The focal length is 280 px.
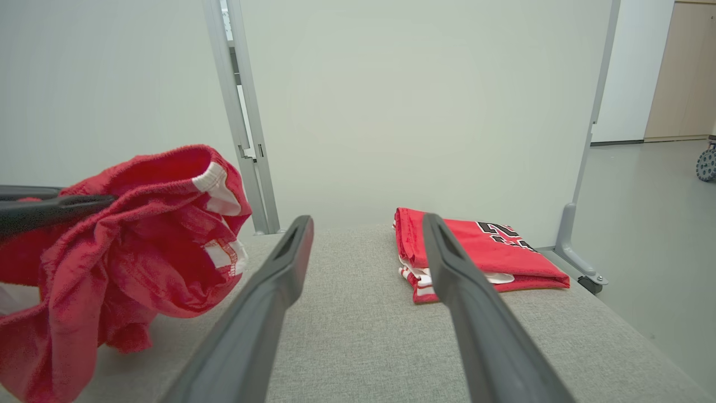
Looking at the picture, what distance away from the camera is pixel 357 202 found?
848 mm

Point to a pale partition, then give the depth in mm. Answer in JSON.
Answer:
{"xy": [420, 112], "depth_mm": 763}

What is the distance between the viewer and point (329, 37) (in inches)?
26.88

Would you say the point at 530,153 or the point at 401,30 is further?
the point at 530,153

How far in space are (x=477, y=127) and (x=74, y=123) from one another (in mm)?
1113

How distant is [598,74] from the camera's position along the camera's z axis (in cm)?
75.8

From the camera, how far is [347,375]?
25.4 centimetres

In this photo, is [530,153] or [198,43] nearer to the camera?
[198,43]

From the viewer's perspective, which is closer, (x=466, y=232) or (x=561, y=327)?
(x=561, y=327)

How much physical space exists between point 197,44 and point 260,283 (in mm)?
808

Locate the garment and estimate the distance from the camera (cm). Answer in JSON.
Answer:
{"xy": [139, 252], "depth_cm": 20.5}

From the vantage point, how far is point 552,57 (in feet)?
2.41

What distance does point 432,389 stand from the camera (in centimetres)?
23.9

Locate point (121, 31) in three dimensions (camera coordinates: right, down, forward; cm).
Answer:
(-58.0, -41.4, 64.4)

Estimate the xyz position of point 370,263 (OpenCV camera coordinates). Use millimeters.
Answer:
(19, 96, 415)

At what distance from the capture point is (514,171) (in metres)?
0.85

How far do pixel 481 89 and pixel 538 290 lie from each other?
590mm

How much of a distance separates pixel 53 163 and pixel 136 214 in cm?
91.0

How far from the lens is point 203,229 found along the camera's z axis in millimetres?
222
